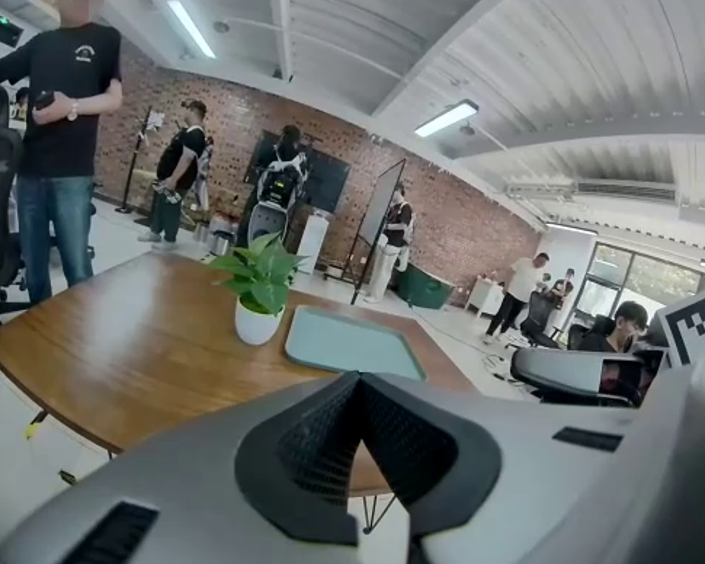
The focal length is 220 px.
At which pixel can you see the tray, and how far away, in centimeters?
(352,337), 60.9 centimeters

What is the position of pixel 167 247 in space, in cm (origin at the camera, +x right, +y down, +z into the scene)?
(-220.9, -35.1, 216.8)

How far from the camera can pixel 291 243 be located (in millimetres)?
3326

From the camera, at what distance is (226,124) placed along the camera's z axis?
8.391ft

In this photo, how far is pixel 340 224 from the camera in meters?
3.486

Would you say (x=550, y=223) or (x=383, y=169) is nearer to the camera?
(x=383, y=169)

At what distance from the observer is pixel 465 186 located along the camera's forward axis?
12.354 ft

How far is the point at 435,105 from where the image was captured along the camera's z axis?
235.7 centimetres

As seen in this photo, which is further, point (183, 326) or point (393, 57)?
point (393, 57)

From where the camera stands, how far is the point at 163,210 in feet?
6.553

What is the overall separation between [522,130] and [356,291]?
2994 millimetres

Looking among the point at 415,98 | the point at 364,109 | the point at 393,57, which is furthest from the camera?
the point at 364,109

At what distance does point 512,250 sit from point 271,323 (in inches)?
228.61

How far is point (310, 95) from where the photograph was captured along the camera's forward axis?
2.659 meters

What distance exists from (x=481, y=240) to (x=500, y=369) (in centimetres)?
290.0

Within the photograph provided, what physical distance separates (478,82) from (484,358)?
130.22 inches

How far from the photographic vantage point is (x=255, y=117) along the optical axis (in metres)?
2.620

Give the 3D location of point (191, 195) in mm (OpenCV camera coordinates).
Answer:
(-2508, -1270, 2793)

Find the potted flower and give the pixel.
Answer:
[255, 289]
